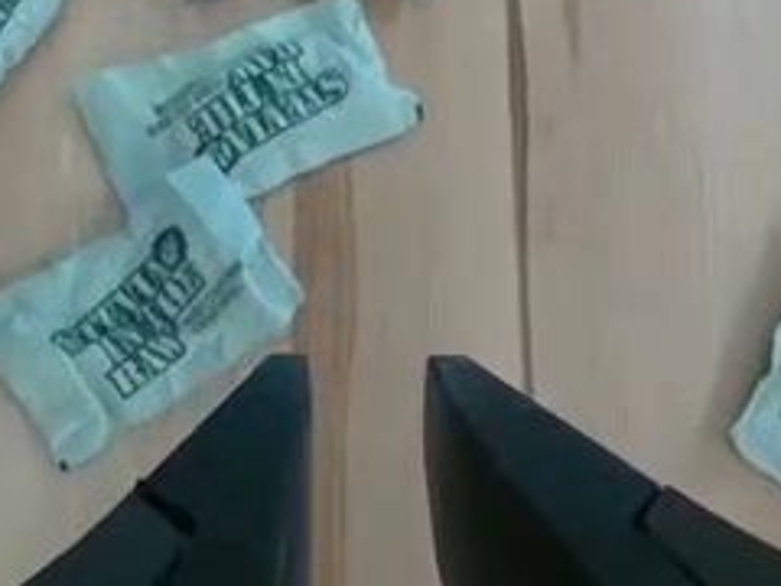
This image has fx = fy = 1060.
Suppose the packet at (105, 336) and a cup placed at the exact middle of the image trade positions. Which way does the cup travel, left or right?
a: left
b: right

a

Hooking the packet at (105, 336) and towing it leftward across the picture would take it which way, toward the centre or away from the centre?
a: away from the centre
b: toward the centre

a

